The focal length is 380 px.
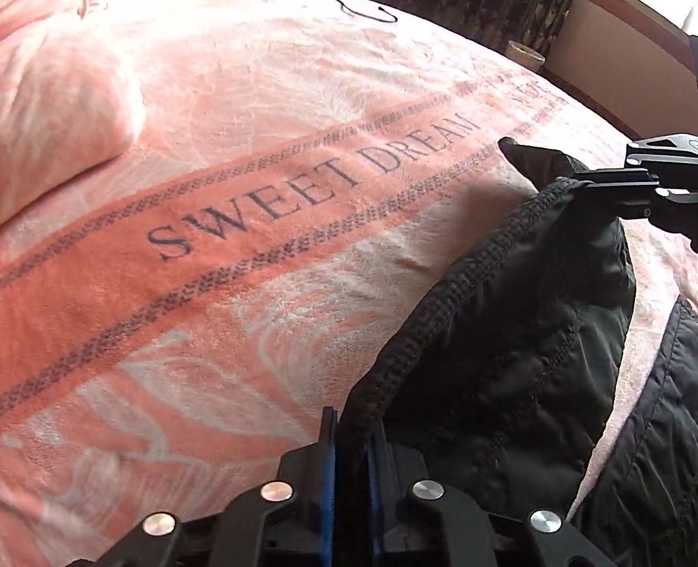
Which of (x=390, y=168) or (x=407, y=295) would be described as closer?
(x=407, y=295)

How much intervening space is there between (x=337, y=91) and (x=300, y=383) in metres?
0.379

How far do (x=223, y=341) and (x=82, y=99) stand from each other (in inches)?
9.98

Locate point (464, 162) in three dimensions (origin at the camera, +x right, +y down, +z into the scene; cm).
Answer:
(12.3, -13.2, 38.4)

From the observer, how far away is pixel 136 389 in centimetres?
19.1

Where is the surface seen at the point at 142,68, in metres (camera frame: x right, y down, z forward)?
(-0.303, -0.327, 0.442)

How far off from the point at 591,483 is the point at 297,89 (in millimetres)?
501

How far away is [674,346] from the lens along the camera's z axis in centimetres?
27.5

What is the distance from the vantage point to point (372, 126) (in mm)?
399

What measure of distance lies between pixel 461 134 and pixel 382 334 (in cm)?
30.3

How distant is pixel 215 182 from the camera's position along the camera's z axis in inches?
12.04

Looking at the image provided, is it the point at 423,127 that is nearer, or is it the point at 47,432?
the point at 47,432

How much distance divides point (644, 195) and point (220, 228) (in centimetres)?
27.5

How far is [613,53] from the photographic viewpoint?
1.530m

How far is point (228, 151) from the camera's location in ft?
1.104

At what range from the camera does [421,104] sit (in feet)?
1.501

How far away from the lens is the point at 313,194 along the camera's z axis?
1.032 ft

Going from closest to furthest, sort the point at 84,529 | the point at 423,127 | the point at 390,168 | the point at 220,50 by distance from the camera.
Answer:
the point at 84,529
the point at 390,168
the point at 423,127
the point at 220,50

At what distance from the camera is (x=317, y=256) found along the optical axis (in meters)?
0.272

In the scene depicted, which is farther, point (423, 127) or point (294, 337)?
point (423, 127)

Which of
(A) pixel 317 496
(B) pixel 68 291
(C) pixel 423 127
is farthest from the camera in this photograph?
(C) pixel 423 127

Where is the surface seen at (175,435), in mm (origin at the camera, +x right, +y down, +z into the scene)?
(-95, 81, 181)

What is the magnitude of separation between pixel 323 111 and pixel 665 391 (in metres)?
0.450
